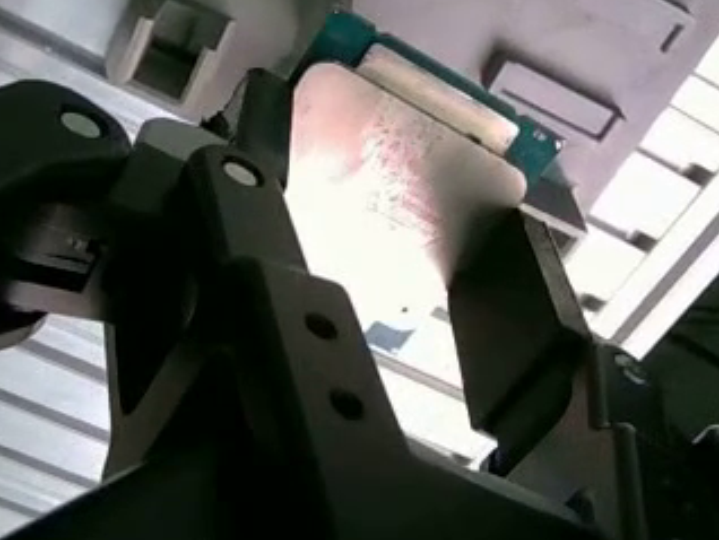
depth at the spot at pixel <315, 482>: 0.072 m
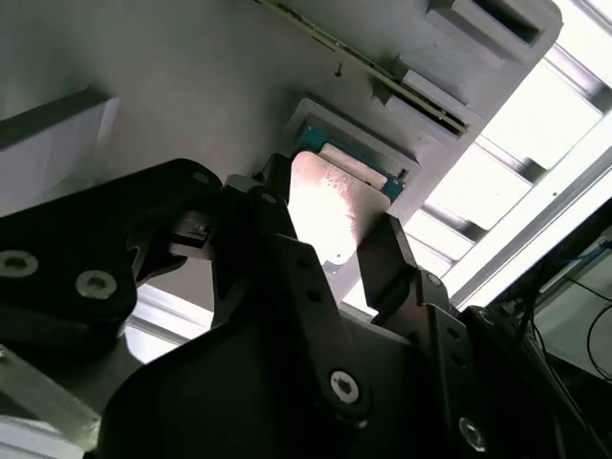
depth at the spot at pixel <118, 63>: 0.153 m
